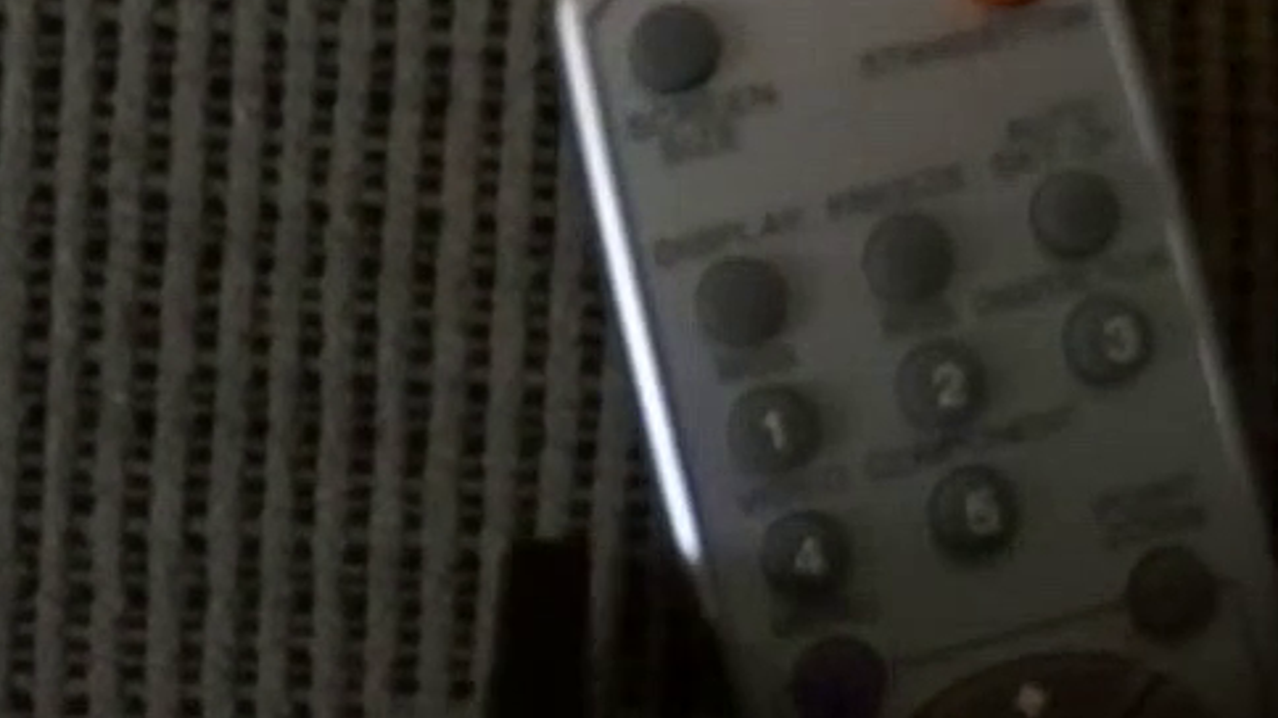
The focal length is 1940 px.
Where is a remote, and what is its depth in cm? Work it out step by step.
Pixel: (967, 516)
Opposite edges: (677, 551), (1232, 405)
Apparent size = √((1232 − 677)² + (551 − 405)²) = 574 px
Physical size ≈ 4.8 cm
Depth = focal length × physical size / apparent size = 1940 × 4.8 / 574 = 16.2 cm
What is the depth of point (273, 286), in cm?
17.5
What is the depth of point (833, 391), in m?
0.16
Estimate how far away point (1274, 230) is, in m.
0.18
